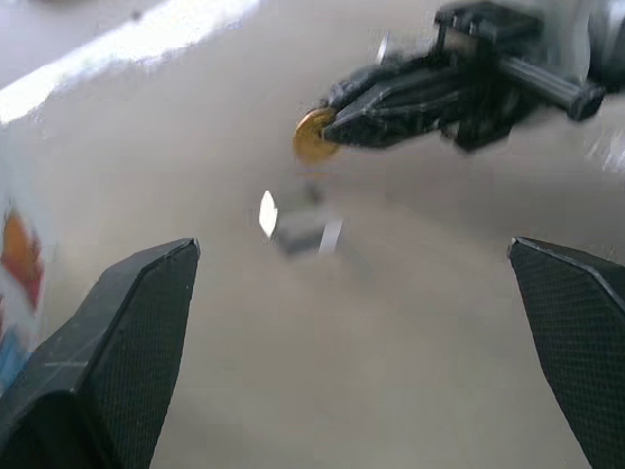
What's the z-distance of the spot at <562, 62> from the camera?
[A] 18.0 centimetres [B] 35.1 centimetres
A
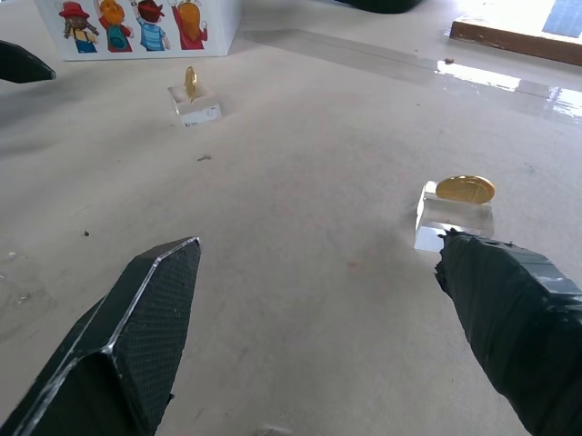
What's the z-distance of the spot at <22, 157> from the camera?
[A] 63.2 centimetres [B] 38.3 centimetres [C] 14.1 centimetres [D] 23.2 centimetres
D
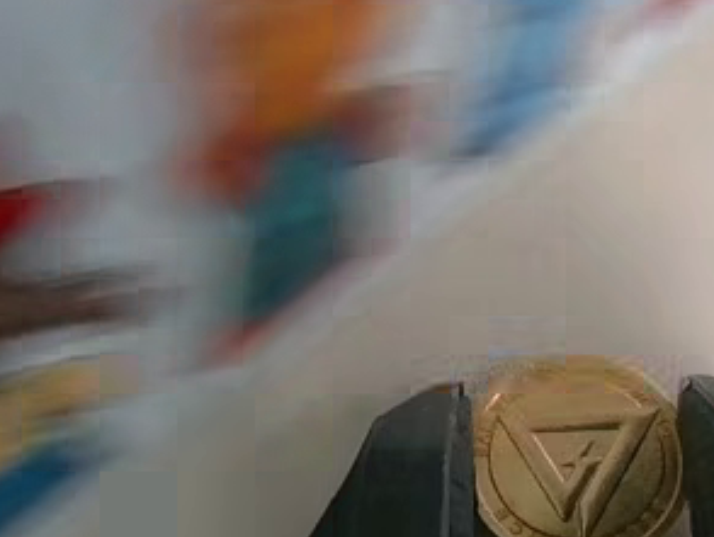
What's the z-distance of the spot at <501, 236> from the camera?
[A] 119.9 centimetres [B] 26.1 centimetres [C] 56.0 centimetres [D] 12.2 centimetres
D
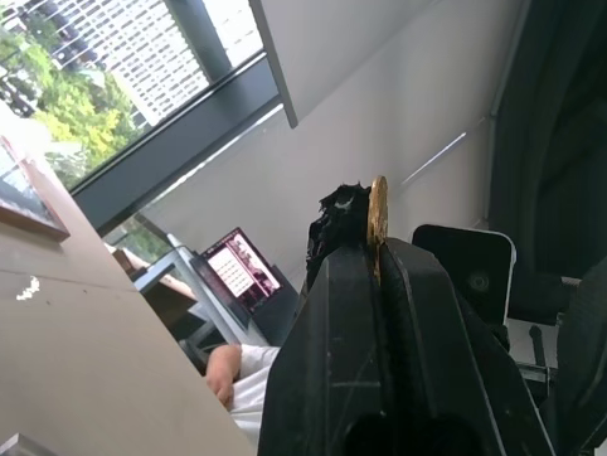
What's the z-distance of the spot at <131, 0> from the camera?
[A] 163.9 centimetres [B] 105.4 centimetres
A
